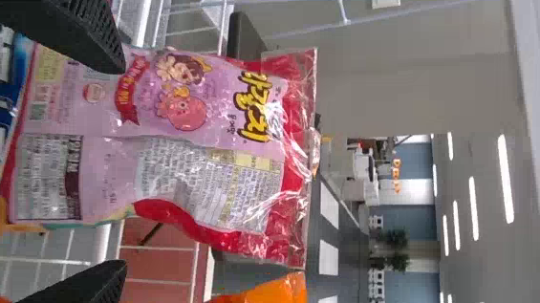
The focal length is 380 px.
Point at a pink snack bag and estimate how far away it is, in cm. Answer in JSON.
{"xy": [108, 111], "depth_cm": 24.3}
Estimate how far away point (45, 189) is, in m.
0.236
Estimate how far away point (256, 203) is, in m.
0.268
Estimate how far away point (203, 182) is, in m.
0.252
